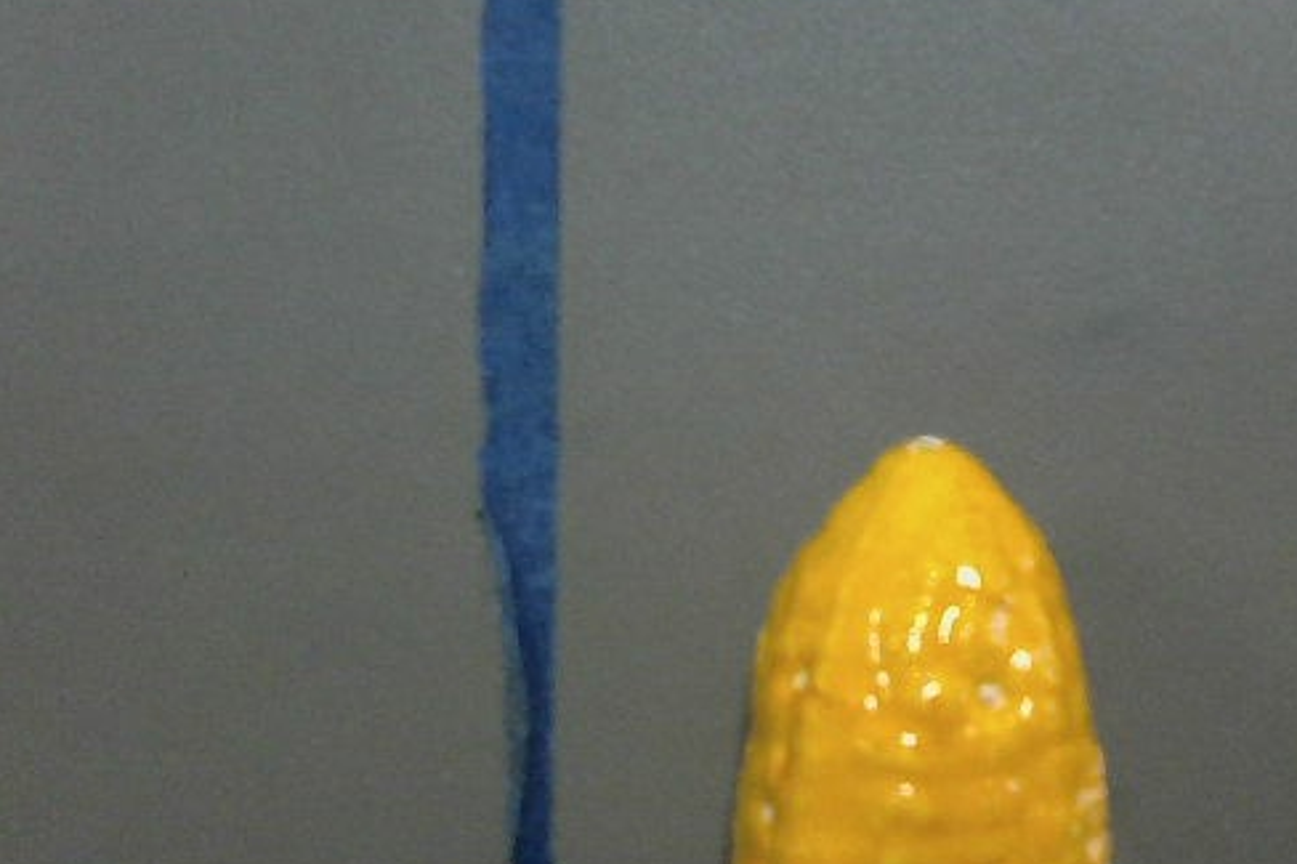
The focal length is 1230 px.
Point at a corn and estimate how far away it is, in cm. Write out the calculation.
Position in the image: (920, 804)
Edges: (750, 732), (1093, 732)
Apparent span = 1093 - 750 = 343 px
Real span ~ 3.4 cm
Distance from the camera = focal length * real span / apparent span = 1230 * 3.4 / 343 = 12.2 cm
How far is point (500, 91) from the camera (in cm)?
14.7
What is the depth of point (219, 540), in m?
0.151
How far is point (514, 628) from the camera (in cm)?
15.0
